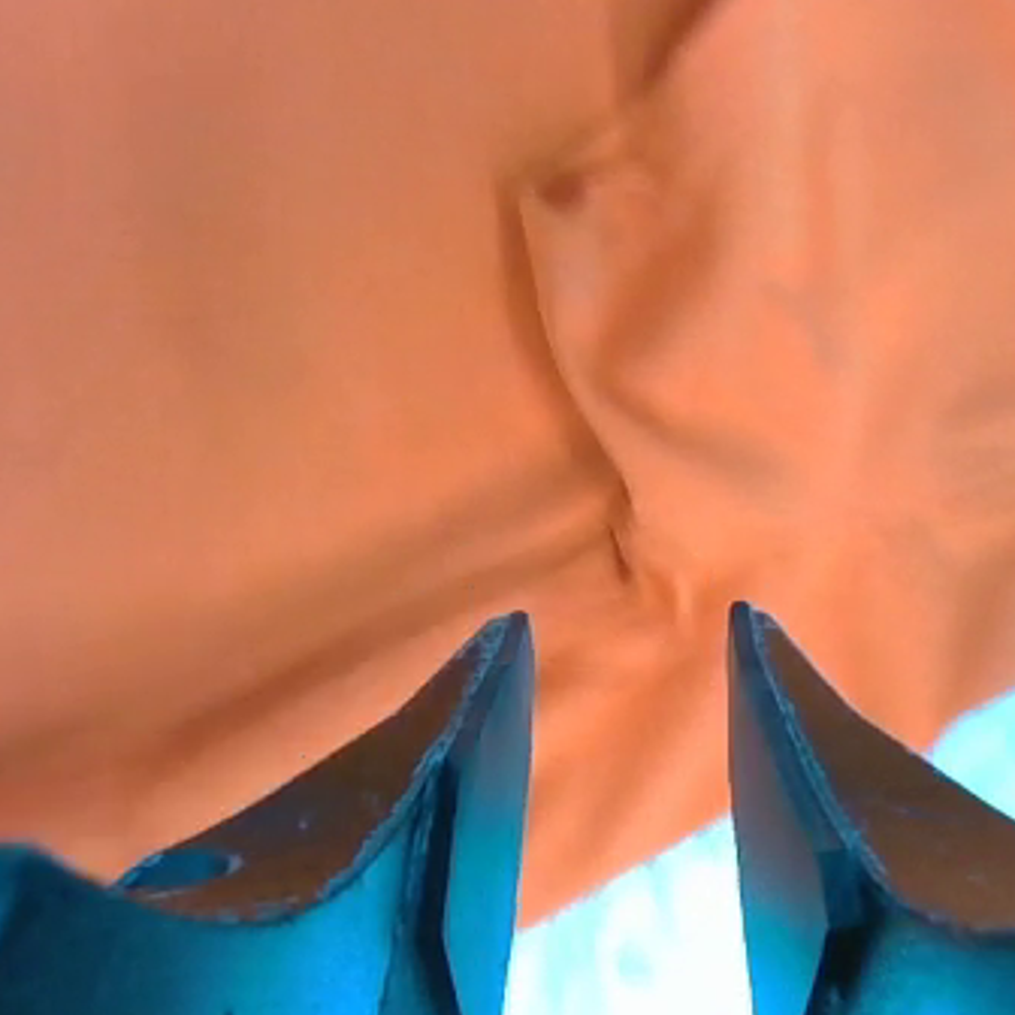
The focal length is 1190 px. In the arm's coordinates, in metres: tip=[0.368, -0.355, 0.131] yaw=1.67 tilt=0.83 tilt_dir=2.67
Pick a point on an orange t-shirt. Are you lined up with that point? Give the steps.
Orange t-shirt: at (267, 228)
Spot straight below the gripper: (347, 487)
Gap right in the image ≈ -0.013 m
Gap up in the image ≈ 0.053 m
Image right, in the arm's axes = (cos(yaw), sin(yaw)) = (cos(1.67), sin(1.67)) = (-0.099, 0.995)
Image up, in the arm's axes = (-sin(yaw), cos(yaw)) = (-0.995, -0.099)
Move = gap right × image right + gap up × image up = -0.013 × (-0.099, 0.995) + 0.053 × (-0.995, -0.099) = (-0.051, -0.018) m
New position = tip + move = (0.368, -0.355) + (-0.051, -0.018) = (0.317, -0.373) m
Distance to move = √((-0.051)² + (-0.018)²) = 0.054 m
Lined up (within 0.02 m)? 0.054 ≥ 0.02, so no
